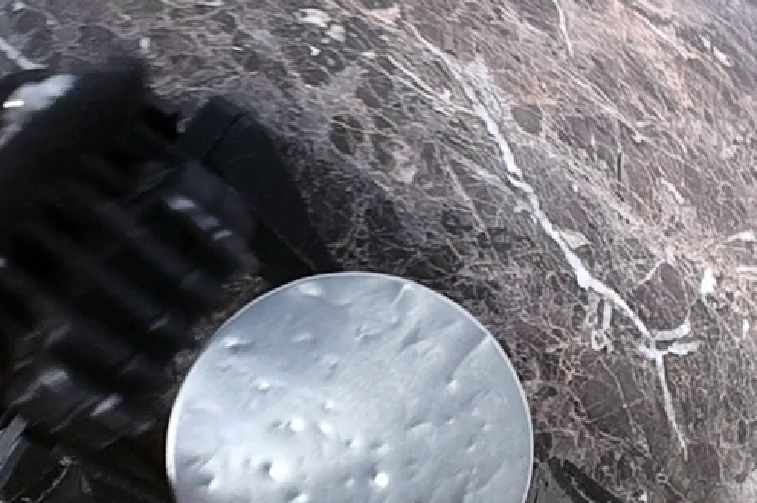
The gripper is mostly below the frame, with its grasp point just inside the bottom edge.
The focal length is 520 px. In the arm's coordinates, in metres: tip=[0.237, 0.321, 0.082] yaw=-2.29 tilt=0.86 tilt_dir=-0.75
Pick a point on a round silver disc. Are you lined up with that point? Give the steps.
Round silver disc: pixel (350, 451)
Going straight down, the gripper lands at: (311, 493)
Gap right in the picture: about 0.008 m
Gap up in the picture: about 0.009 m
Picture right, in the arm's axes = (cos(yaw), sin(yaw)) = (cos(-2.29), sin(-2.29)) = (-0.659, -0.752)
Picture up, in the arm's axes = (-sin(yaw), cos(yaw)) = (0.752, -0.659)
Move = gap right * picture right + gap up * picture up = 0.008 * (-0.659, -0.752) + 0.009 * (0.752, -0.659) = (0.001, -0.012) m
Goal = tip + move = (0.237, 0.321) + (0.001, -0.012) = (0.238, 0.309) m
Distance to move = sqrt(0.001^2 + (-0.012)^2) = 0.012 m
Lined up (within 0.02 m)? 0.012 < 0.02, so yes
